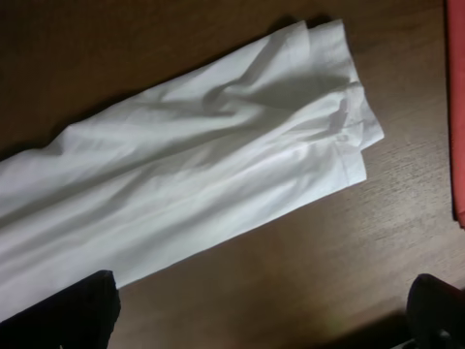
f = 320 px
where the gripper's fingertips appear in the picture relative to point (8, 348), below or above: above
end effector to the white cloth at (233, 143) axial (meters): 0.211
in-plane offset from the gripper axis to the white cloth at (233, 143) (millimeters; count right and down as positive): [-29, 27]
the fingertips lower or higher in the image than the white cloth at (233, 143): lower
